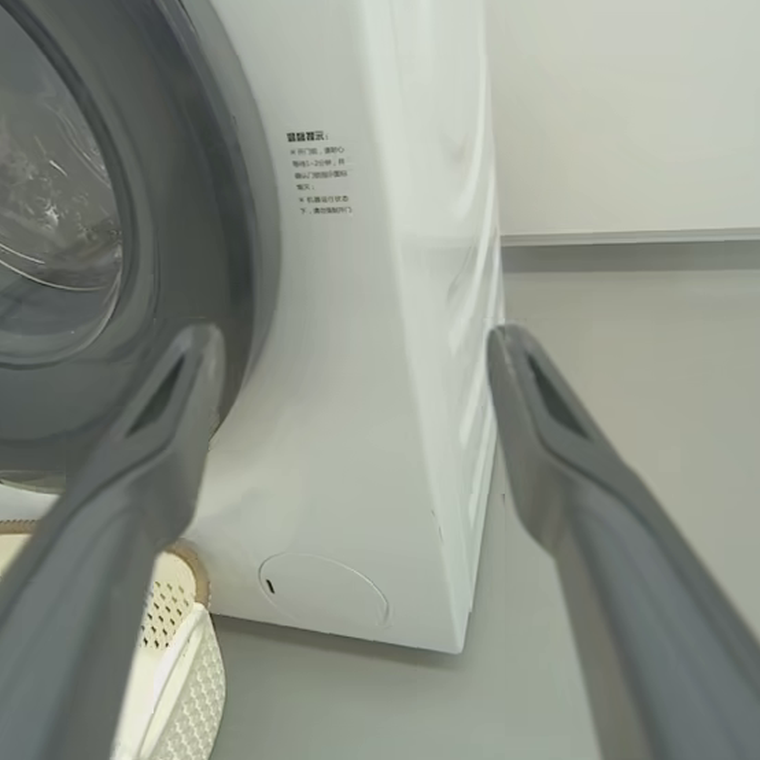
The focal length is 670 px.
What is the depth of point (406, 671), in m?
0.579
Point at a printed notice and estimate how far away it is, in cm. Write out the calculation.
Pixel: (313, 152)
Endpoints: (315, 130), (324, 215)
Size in the image = sqrt((324 - 315)^2 + (215 - 130)^2) = 85 px
Physical size: about 4.4 cm
Distance from the camera = focal length * physical size / size in the image = 670 * 4.4 / 85 = 34.7 cm
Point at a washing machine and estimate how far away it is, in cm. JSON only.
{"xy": [45, 50], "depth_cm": 34.2}
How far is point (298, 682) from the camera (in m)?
0.587
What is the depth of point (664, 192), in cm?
91.5
